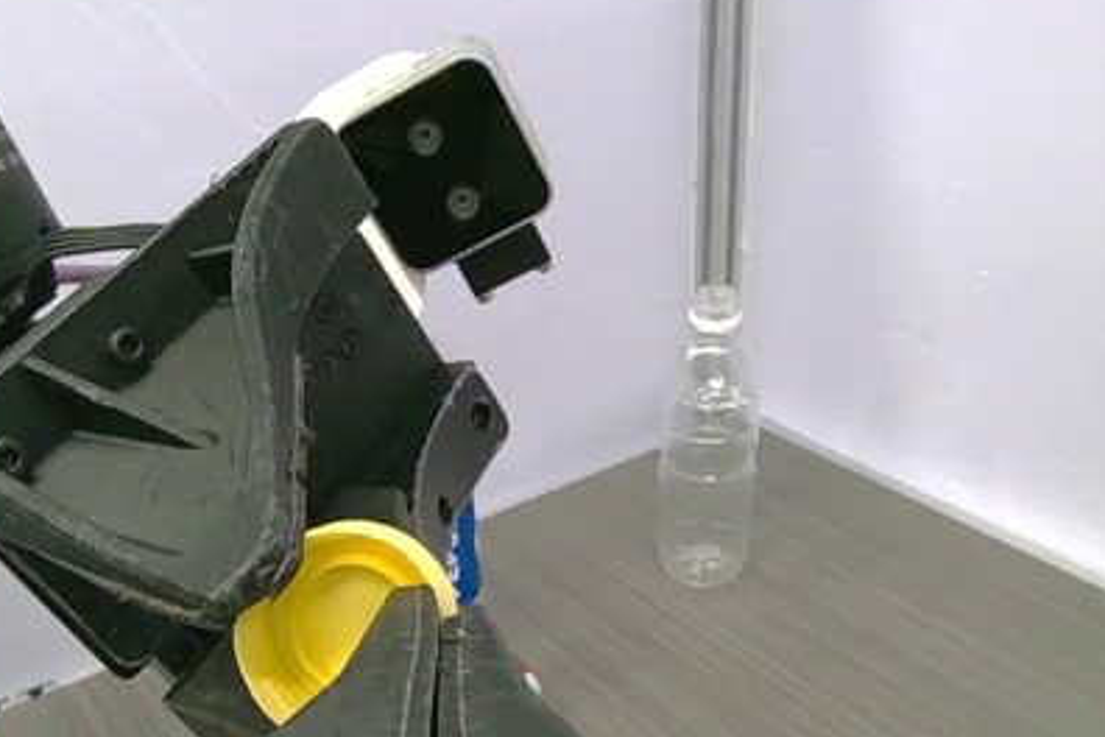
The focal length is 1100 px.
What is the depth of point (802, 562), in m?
0.78
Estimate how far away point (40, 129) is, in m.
0.65
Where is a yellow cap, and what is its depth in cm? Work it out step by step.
Pixel: (299, 635)
Edge pixels: (238, 663), (422, 547)
Size in the image = √((422 − 238)² + (663 − 547)²) = 218 px
True size ≈ 2.9 cm
Distance = focal length × true size / size in the image = 1100 × 2.9 / 218 = 14.6 cm
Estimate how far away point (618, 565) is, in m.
0.79
